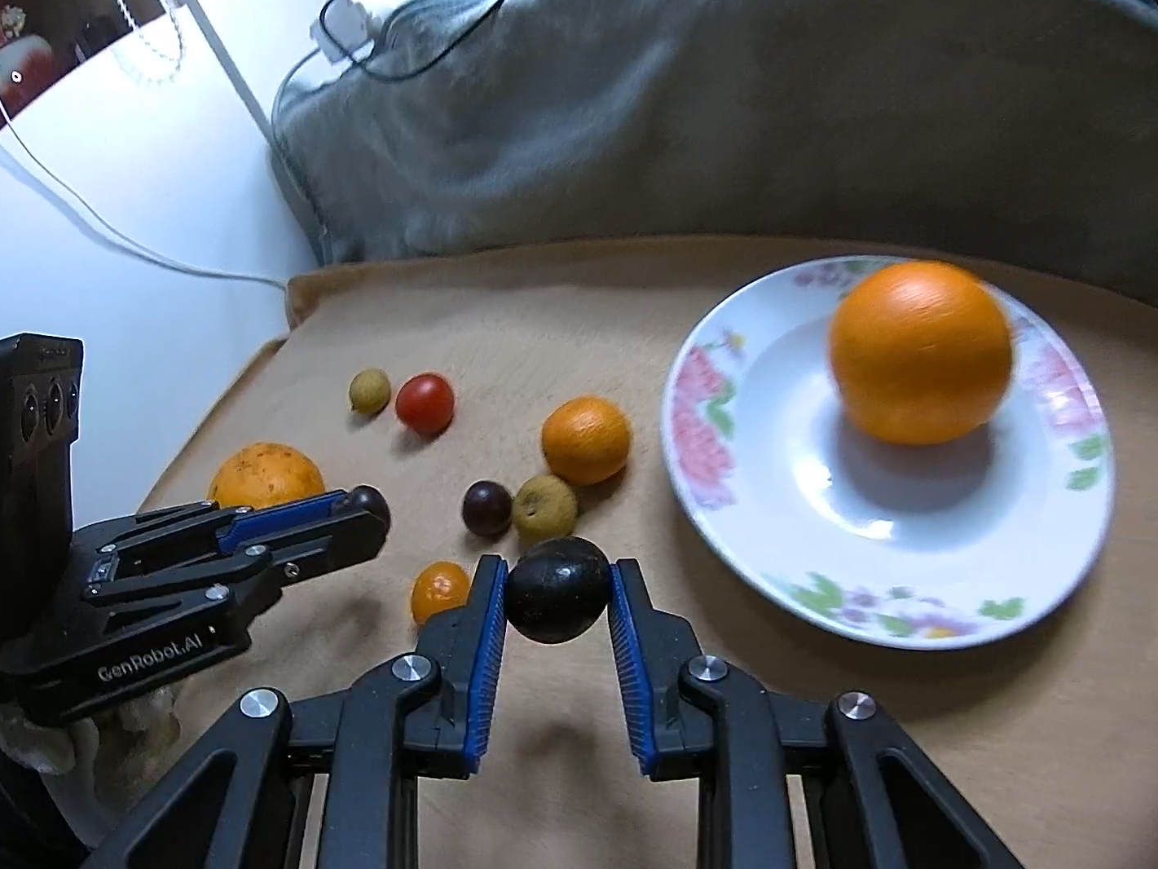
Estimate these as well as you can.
Query: Not the length, the width: how wide is the bigger dark plum? Round it.
Result: 3cm
Query: Give the 3D distance separating the flowered plate @ (719, 429) and the bigger dark plum @ (556, 589). Round it.
Result: 10cm
